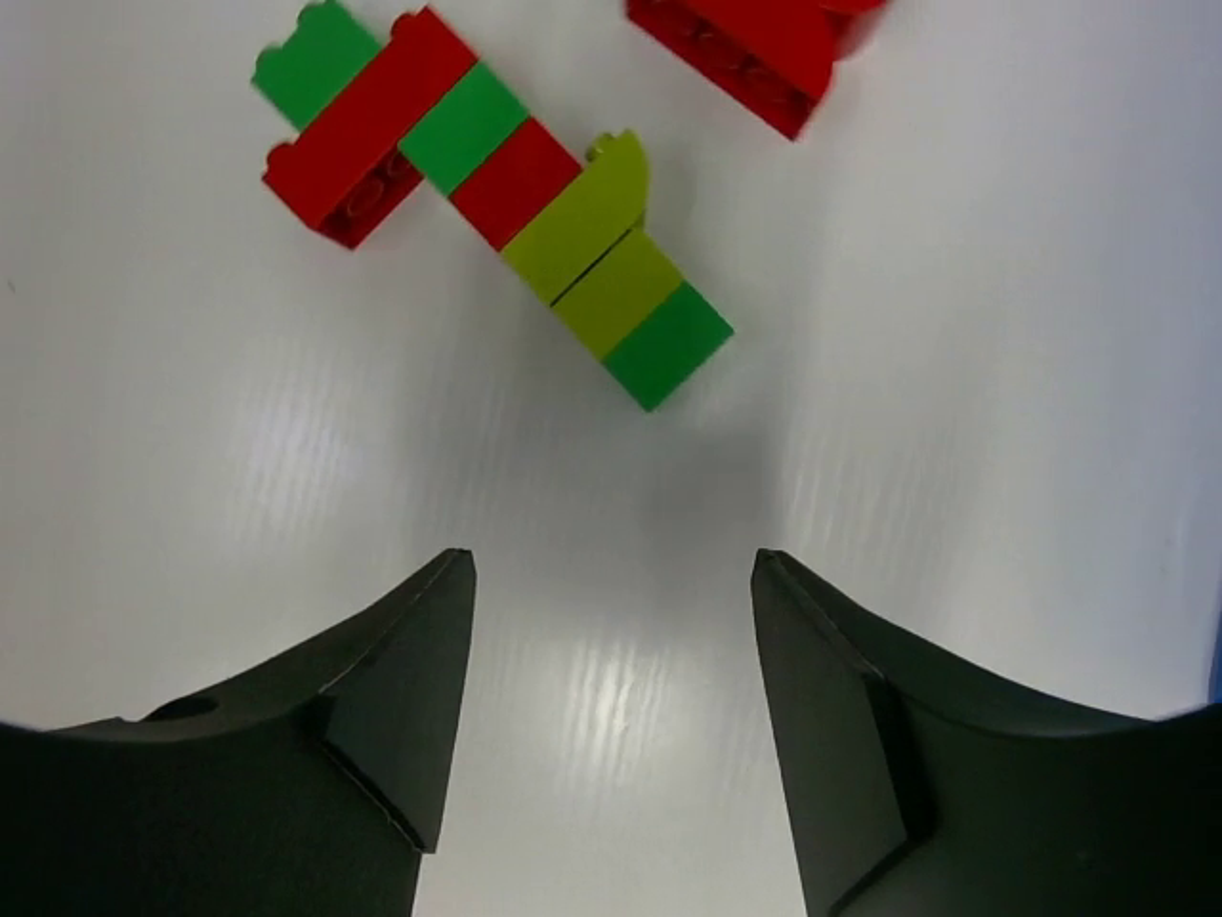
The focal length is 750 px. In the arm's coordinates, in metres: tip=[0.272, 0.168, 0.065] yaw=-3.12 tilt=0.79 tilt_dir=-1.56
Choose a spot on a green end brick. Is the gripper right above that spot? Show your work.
Green end brick: at (684, 329)
Spot straight below the gripper: (610, 519)
Error right in the image ≈ 0.020 m
Error up in the image ≈ 0.055 m
Image right, in the arm's axes = (cos(yaw), sin(yaw)) = (cos(-3.12), sin(-3.12)) = (-1.000, -0.022)
Image up, in the arm's axes = (-sin(yaw), cos(yaw)) = (0.022, -1.000)
Move = error right × image right + error up × image up = 0.020 × (-1.000, -0.022) + 0.055 × (0.022, -1.000) = (-0.019, -0.055) m
Goal = tip + move = (0.272, 0.168) + (-0.019, -0.055) = (0.253, 0.113) m
Distance to move = √((-0.019)² + (-0.055)²) = 0.058 m
Lined up (within 0.02 m)? 0.058 ≥ 0.02, so no
